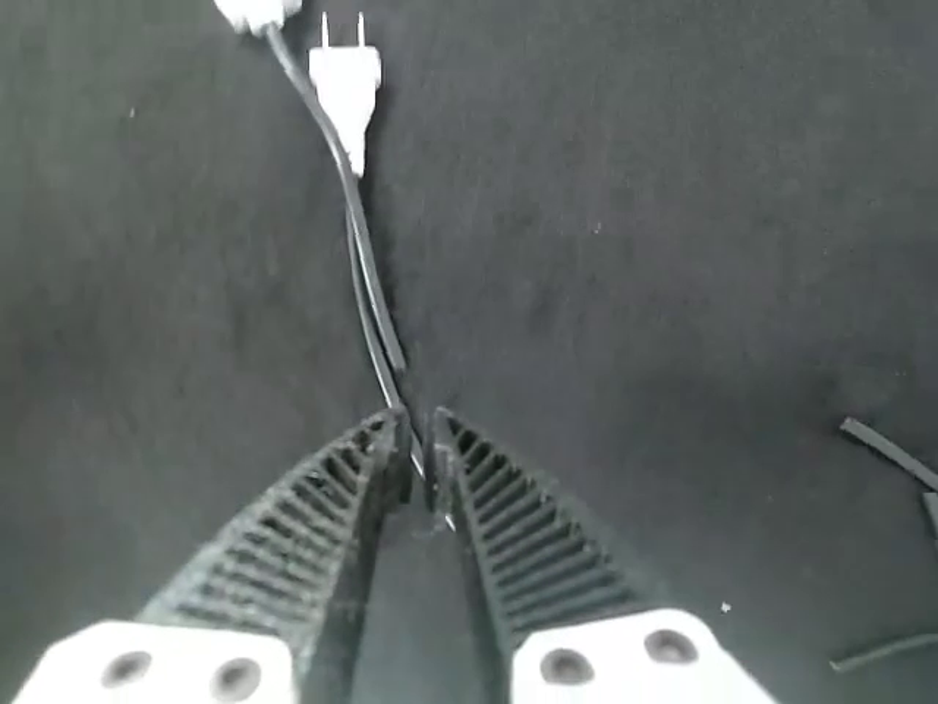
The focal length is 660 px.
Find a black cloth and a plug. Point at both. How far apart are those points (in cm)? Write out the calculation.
Black cloth: at (652, 213), depth ~ 22.5 cm
Plug: at (343, 72), depth ~ 22.5 cm
Offset across the image ~ 11.4 cm
Depth offset = 22.5 - 22.5 = 0.0 cm
Distance = sqrt(offset across the image**2 + depth offset**2) = sqrt(11.4**2 + 0.0**2) = 11.4 cm
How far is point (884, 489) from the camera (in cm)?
21.1
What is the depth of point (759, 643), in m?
0.207
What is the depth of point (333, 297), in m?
0.225
